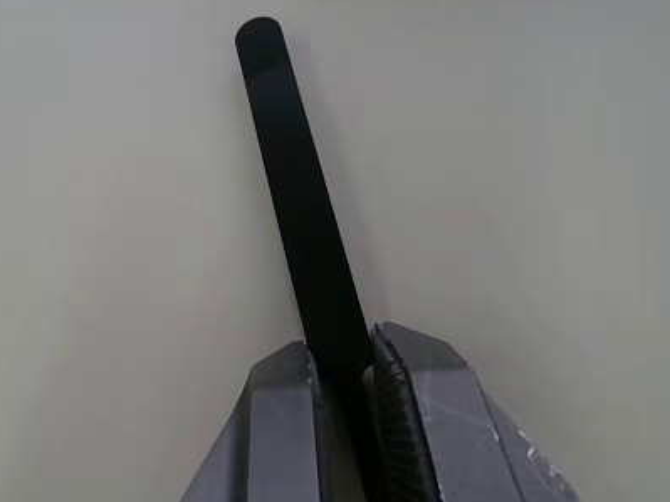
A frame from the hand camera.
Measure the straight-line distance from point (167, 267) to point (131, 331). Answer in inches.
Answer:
My estimate is 0.5 in.
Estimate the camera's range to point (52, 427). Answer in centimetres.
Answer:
The camera is 9.8 cm from point (52, 427).
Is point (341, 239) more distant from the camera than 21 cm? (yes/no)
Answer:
No
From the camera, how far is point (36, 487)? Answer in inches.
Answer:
I'd estimate 3.7 in.
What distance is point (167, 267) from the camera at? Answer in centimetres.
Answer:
Looks like 11.2 cm.
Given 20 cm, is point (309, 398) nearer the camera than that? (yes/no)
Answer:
Yes
